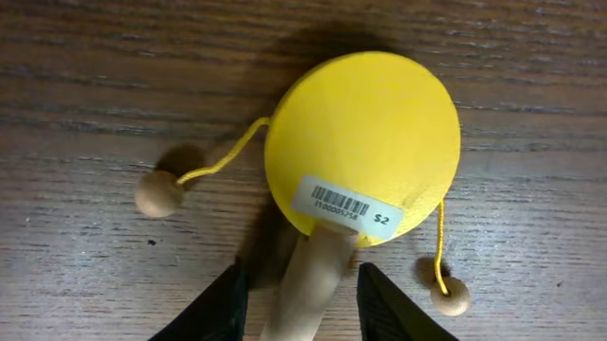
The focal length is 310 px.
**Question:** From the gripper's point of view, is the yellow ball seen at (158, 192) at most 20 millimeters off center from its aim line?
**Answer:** no

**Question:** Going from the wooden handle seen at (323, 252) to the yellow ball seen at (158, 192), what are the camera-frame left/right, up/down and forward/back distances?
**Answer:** left by 44 millimeters; up by 15 millimeters; forward by 3 millimeters

